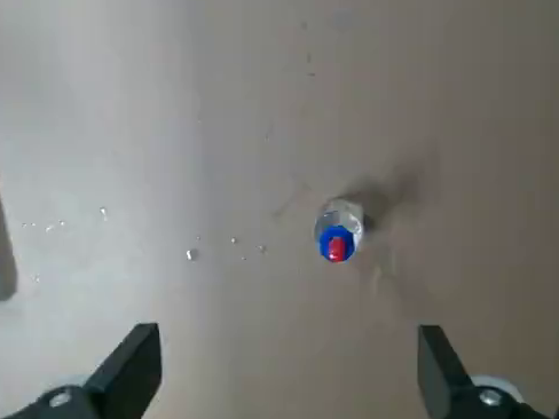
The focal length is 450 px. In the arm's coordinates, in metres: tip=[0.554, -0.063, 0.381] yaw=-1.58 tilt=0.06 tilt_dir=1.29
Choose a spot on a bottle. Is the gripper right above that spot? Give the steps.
Bottle: pixel (339, 227)
Going straight down, the gripper lands at: (330, 189)
Gap right in the image: about 0.013 m
Gap up in the image: about -0.024 m
Image right, in the arm's axes = (cos(yaw), sin(yaw)) = (cos(-1.58), sin(-1.58)) = (-0.009, -1.000)
Image up, in the arm's axes = (-sin(yaw), cos(yaw)) = (1.000, -0.009)
Move = gap right * image right + gap up * image up = 0.013 * (-0.009, -1.000) + (-0.024) * (1.000, -0.009) = (-0.024, -0.013) m
Goal = tip + move = (0.554, -0.063) + (-0.024, -0.013) = (0.530, -0.076) m
Distance to move = sqrt((-0.024)^2 + (-0.013)^2) = 0.027 m
Lined up (within 0.02 m)? 0.027 >= 0.02, so no
